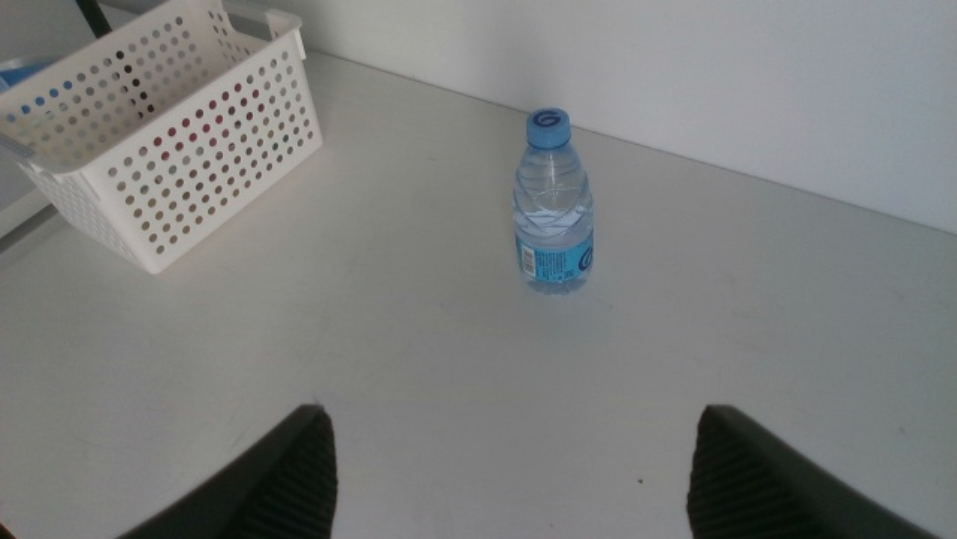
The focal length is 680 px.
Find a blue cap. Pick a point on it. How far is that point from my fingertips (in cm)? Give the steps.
Where the fingertips would meet: at (515, 448), depth ≈ 11.9 cm
Blue cap: at (546, 125), depth ≈ 48.6 cm
Forward = object depth - fingertip depth = 48.6 - 11.9 = 36.7 cm
Right of the fingertips ≈ 4.3 cm
Down from the fingertips ≈ -13.4 cm
Straight-line distance = √(forward² + right² + down²) = √(36.7² + 4.3² + (-13.4)²) = 39.3 cm
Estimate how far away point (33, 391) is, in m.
0.585
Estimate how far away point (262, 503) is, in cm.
8.5
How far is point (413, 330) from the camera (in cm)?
58.4
